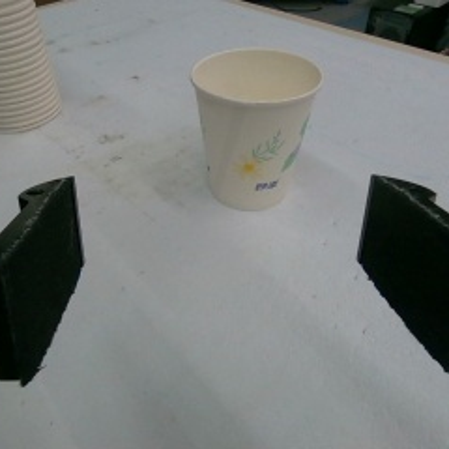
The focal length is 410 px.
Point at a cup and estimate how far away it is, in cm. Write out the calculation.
Location: (257, 83)
Edge pixels: (219, 199), (265, 49)
Apparent size = √((265 − 219)² + (199 − 49)²) = 157 px
Real size ≈ 9.7 cm
Depth = focal length × real size ÷ apparent size = 410 × 9.7 ÷ 157 = 25.3 cm
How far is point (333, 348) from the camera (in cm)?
19.0
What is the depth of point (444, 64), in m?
0.407
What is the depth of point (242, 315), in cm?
20.6
